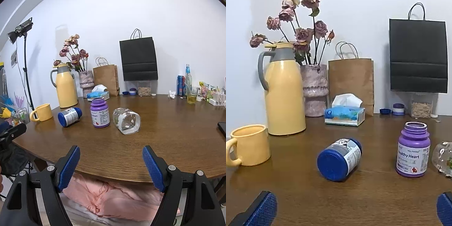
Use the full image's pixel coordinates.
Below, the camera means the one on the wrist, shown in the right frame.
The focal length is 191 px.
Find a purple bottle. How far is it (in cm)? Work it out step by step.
Position in the image: (413, 151)
Edge pixels: (397, 147), (429, 151)
Size in pixels = √((429 − 397)² + (151 − 147)²) = 32 px
Actual size ≈ 6.2 cm
Distance = focal length × actual size / size in pixels = 191 × 6.2 / 32 = 37.0 cm
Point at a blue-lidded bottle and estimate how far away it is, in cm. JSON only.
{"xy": [340, 155], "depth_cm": 32.9}
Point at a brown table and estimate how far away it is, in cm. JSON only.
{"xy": [357, 218], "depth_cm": 25.8}
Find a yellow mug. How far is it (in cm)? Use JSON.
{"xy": [248, 149], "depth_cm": 38.6}
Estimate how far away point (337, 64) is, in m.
0.834
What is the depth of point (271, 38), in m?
0.841
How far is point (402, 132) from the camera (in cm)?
35.7
